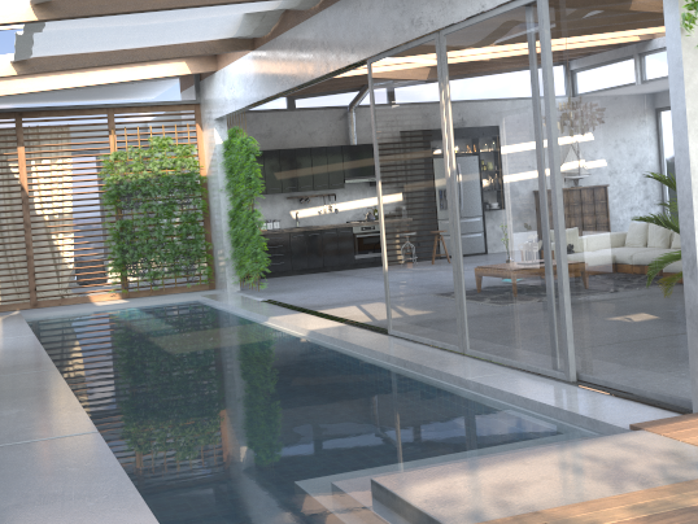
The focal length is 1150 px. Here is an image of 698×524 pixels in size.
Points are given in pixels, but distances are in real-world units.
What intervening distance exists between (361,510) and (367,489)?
1.21 feet

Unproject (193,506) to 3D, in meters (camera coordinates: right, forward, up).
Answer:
(-0.77, 5.88, -1.22)

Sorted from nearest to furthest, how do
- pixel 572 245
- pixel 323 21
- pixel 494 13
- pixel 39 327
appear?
1. pixel 572 245
2. pixel 494 13
3. pixel 323 21
4. pixel 39 327

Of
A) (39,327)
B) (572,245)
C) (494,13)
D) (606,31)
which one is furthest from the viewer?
(39,327)

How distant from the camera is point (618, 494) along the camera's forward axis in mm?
5048

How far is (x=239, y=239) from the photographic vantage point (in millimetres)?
17762

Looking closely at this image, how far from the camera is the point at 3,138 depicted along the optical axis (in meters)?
18.7

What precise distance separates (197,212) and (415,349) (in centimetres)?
943

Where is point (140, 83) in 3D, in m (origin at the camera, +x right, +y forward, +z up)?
(-3.36, 18.75, 2.89)

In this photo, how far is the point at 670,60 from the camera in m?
6.43

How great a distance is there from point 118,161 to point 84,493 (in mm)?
13042

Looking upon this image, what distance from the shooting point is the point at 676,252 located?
6732 millimetres

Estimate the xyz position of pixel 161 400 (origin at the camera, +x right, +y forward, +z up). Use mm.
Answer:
(-1453, 9144, -1071)

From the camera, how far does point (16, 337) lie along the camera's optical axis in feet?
46.0

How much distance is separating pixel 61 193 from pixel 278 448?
12369mm

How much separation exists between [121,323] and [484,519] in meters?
11.1

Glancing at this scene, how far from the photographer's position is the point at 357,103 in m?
21.5

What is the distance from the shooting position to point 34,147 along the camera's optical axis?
1837cm

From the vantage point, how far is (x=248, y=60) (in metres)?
15.7

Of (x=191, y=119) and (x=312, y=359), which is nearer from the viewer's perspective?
(x=312, y=359)

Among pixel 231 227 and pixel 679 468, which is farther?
pixel 231 227

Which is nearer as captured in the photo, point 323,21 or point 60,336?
point 323,21

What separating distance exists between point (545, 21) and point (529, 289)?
196cm
